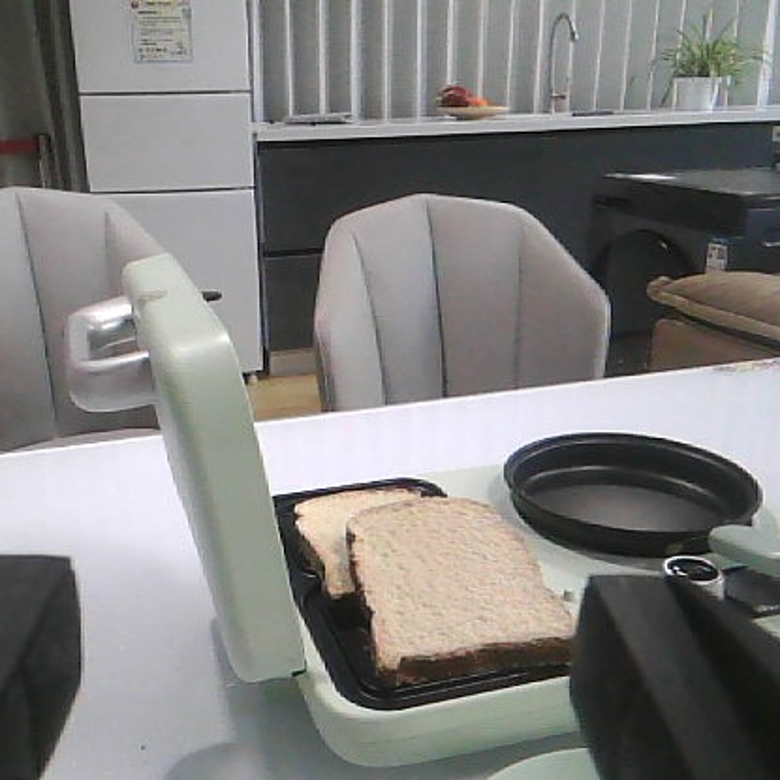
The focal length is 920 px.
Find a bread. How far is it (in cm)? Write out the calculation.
Position in the image: (457, 600)
Opposite edges: (360, 598), (539, 574)
Apparent size = √((539 - 360)² + (598 - 574)²) = 181 px
Actual size ≈ 9.8 cm
Depth = focal length × actual size / apparent size = 920 × 9.8 / 181 = 49.8 cm
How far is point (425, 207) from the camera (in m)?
1.525
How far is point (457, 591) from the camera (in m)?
0.487
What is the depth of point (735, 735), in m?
0.082
